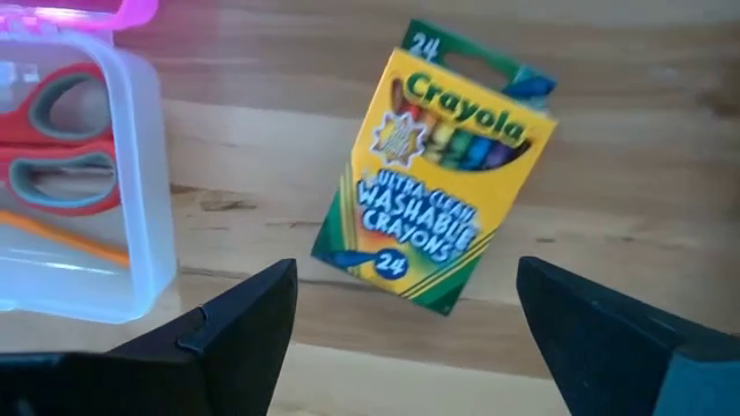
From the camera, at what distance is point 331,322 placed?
0.719ft

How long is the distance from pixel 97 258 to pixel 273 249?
4.31 inches

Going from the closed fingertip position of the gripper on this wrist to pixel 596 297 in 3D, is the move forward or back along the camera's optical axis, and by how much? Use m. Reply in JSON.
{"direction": "back", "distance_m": 0.031}

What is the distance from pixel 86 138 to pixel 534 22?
0.218m

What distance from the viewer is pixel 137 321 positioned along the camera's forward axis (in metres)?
0.231

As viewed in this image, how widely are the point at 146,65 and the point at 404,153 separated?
127 mm

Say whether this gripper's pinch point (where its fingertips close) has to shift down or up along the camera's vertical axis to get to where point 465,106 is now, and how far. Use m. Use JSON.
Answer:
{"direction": "up", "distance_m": 0.059}

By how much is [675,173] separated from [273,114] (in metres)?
0.199

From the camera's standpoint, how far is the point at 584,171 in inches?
7.21

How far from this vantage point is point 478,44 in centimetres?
17.0

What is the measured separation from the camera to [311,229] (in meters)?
0.204

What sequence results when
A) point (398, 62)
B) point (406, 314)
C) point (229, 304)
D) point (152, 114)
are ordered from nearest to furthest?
point (229, 304) → point (398, 62) → point (152, 114) → point (406, 314)

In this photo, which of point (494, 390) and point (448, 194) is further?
point (494, 390)

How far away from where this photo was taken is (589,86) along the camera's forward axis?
0.172 meters

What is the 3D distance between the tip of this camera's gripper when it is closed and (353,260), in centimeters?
6.2

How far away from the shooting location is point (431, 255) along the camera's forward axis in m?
0.163

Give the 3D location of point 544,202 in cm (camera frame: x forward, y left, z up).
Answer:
(18.9, -8.5, 0.3)

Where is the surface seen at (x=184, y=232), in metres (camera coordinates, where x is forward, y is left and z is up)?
(0.211, 0.108, -0.013)

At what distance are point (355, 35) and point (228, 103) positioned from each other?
72 millimetres

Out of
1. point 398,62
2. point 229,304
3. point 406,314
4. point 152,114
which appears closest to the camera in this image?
point 229,304

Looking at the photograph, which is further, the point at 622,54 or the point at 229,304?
the point at 622,54

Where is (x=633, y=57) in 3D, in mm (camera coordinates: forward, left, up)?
(167, -116, 68)

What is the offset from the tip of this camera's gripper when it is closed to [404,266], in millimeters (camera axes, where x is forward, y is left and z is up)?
(56, -2, -7)

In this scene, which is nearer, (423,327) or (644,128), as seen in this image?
(644,128)

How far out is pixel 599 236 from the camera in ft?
0.628

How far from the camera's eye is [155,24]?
0.181 metres

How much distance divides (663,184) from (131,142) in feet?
0.805
